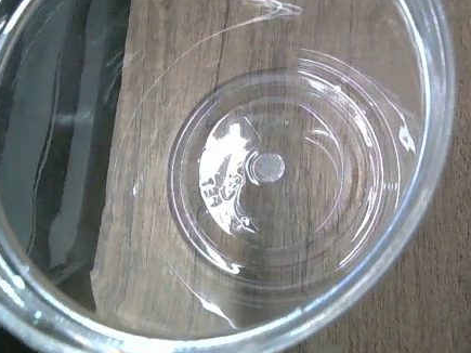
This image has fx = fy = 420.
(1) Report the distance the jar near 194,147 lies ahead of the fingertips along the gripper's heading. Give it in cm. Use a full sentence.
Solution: The approach depth from the fingertips to the jar near 194,147 is about 8 cm.
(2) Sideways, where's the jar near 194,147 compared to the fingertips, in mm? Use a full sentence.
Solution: Lining my fingers up with the jar near 194,147 takes a sideways move of 35 mm to the left.
